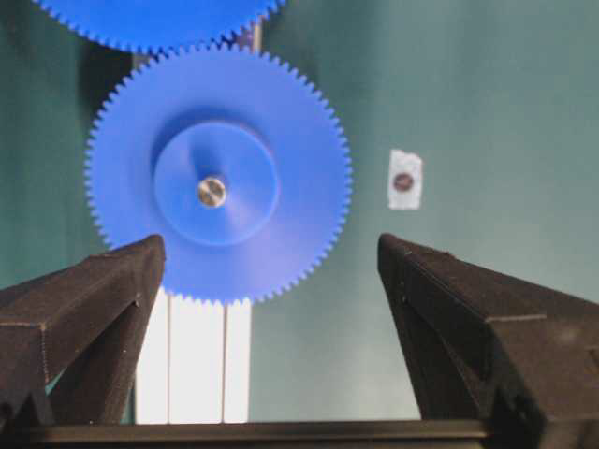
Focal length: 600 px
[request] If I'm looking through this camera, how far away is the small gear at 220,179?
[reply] 25.8 cm
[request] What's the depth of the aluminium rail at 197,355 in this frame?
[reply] 33.4 cm
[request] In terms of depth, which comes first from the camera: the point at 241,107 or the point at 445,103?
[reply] the point at 241,107
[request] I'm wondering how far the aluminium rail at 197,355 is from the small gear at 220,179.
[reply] 12.3 cm
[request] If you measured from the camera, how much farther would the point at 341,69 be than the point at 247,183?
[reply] 5.1 cm
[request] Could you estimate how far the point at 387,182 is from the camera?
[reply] 33.2 cm
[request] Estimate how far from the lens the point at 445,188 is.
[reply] 33.3 cm
